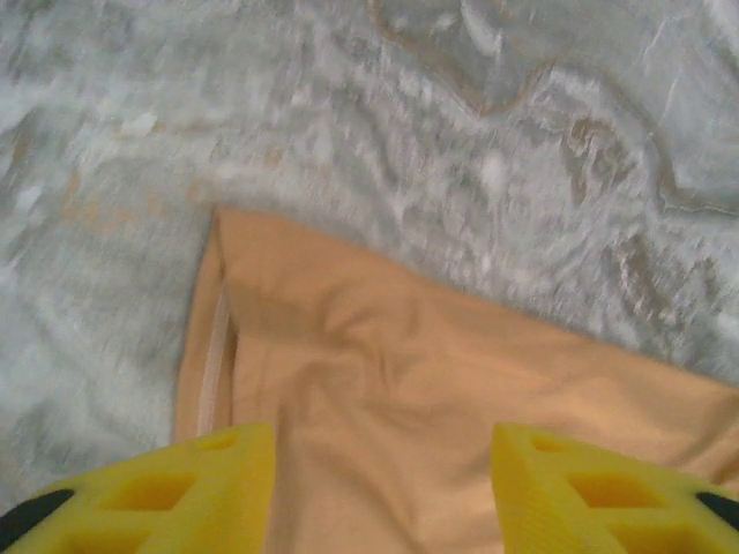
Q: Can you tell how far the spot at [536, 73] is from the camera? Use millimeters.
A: 235 millimeters
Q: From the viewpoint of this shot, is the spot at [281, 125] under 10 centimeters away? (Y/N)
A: N
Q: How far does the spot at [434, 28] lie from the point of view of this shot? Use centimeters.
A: 21.3 centimeters
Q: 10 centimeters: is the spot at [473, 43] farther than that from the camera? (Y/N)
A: Y
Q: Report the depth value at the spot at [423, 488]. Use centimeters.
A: 24.0 centimeters
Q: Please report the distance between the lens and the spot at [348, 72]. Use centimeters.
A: 20.2 centimeters
